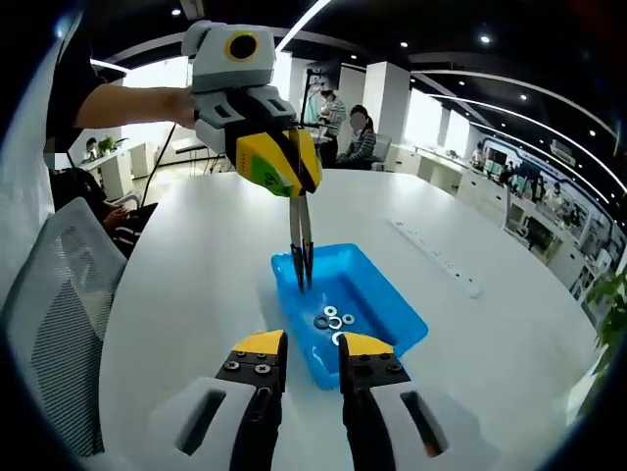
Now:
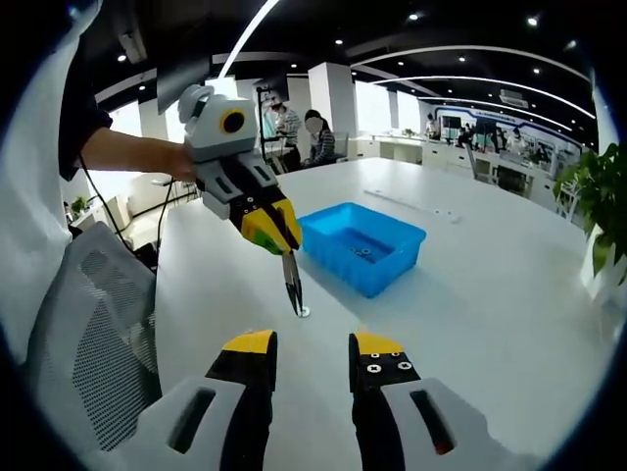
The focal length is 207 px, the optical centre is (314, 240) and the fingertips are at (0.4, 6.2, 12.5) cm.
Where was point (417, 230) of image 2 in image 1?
[421, 324]
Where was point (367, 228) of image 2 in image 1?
[364, 285]
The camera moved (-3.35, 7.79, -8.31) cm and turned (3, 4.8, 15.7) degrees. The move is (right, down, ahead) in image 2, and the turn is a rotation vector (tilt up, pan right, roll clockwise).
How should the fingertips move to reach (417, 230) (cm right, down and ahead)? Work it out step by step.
Match in image 1: (421, 324)
Lens distortion: too large to triangulate
Estimated depth ≈ 26.7 cm
Right of the camera ≈ 14.6 cm
Down from the camera ≈ -1.5 cm
Offset = (right, down, depth) - fingertips = (14.6, -1.5, 26.7) - (0.4, 6.2, 12.5) = (14.2, -7.7, 14.2) cm
Between the fingers? no
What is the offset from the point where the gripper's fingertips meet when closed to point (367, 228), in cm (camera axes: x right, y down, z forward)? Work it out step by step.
Match in image 1: (364, 285)
Lens distortion: small
Without the rotation = (364, 285) rotated by (-3, -4.8, -15.7) degrees = (358, 283)
Disparity in y = 283 - 228 = 55 px
Pixels from centre = 283 - 240 = 43 px
Depth = (focal length · move down - pixels from centre · move ahead) / disparity = (207 · 7.79 - 43 · (-8.31)) / 55 = (1612.53 - (-357.33)) / 55 = 1969.86 / 55 = 35.8 cm
Right of the camera ≈ 9.4 cm
Down from the camera ≈ -2.2 cm
Offset = (right, down, depth) - fingertips = (9.4, -2.2, 35.8) - (0.4, 6.2, 12.5) = (9.0, -8.4, 23.3) cm
Between the fingers? no
